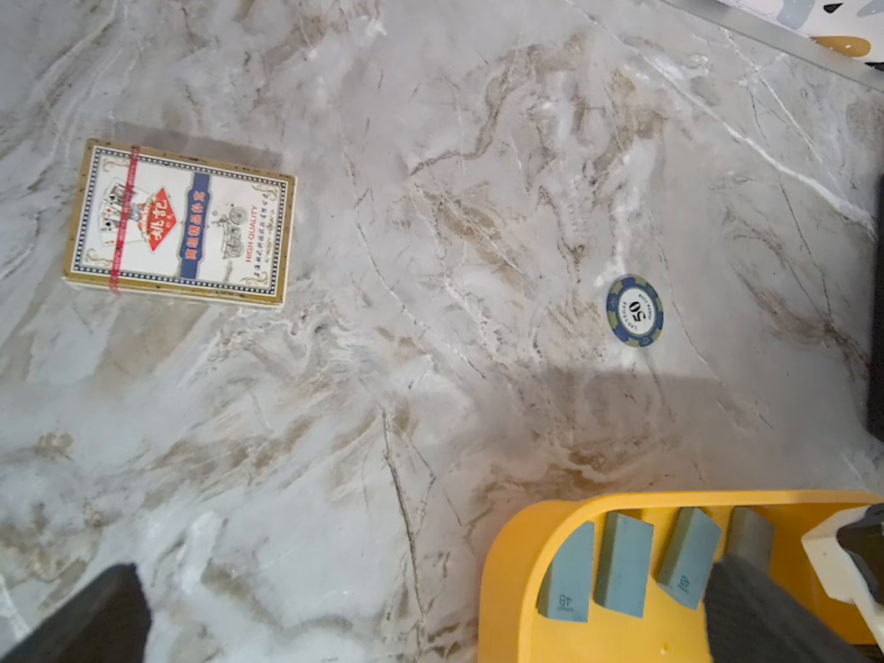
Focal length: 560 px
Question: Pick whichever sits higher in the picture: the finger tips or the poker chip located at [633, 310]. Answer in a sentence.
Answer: The poker chip located at [633, 310] is higher in the picture.

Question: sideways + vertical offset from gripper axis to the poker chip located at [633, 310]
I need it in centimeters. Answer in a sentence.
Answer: Move the gripper 12.4 centimetres to the right and 8.4 centimetres down.

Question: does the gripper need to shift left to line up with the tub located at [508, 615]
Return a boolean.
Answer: false

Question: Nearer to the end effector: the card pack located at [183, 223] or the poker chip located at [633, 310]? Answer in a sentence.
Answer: The hand is nearer to either the poker chip located at [633, 310] or the card pack located at [183, 223], and that one is the card pack.

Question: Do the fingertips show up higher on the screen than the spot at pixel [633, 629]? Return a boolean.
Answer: True.

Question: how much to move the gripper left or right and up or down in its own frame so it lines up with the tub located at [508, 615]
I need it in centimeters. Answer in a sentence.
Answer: Move the gripper 3.4 centimetres to the right and 13.9 centimetres down.

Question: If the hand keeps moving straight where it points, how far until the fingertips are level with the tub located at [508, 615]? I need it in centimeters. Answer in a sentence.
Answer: Depth-wise, along the approach, the tub located at [508, 615] lies in front of the fingers by 8.7 centimetres.

